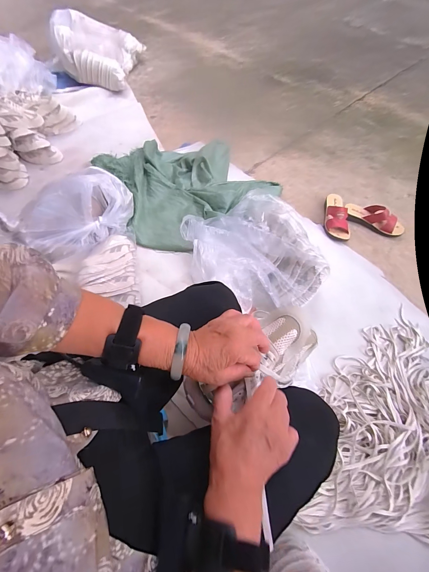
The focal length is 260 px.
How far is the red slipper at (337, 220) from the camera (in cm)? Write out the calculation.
Opposite edges: (334, 193), (339, 240)
Actual span across the line of sight ≈ 18.4 cm
Apparent span = √((339 − 334)² + (240 − 193)²) = 47 px
Distance = focal length × actual span ÷ apparent span = 260 × 18.4 ÷ 47 = 101.8 cm
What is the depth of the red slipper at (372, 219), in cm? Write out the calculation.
Opposite edges: (346, 204), (402, 234)
Actual span across the line of sight ≈ 24.9 cm
Apparent span = √((402 − 346)² + (234 − 204)²) = 64 px
Distance = focal length × actual span ÷ apparent span = 260 × 24.9 ÷ 64 = 101.2 cm
